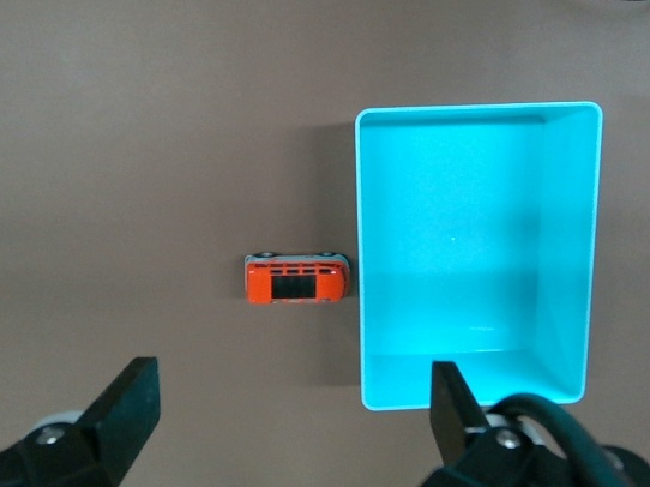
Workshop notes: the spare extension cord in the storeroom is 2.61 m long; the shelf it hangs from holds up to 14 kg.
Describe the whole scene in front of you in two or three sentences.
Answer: I'm looking down at a plain brownish-grey surface with an open, empty blue rectangular bin on the right. A small orange toy van with a dark panel on its roof lies just to the left of the bin. The black fingers of my gripper reach in from the bottom corners, and a black cable shows at the lower right.
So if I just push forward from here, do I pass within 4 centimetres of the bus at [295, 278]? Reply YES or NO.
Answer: NO
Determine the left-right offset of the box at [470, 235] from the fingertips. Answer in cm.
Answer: 18.8 centimetres right
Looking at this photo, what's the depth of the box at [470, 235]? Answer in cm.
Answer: 56.8 centimetres
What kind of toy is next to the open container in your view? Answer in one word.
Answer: Van
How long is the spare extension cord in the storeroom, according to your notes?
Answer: 2.61 m
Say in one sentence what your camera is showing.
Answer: A small orange toy van sits beside an empty bright blue plastic bin on a plain brownish-grey surface, with parts of my black gripper in view at the bottom.
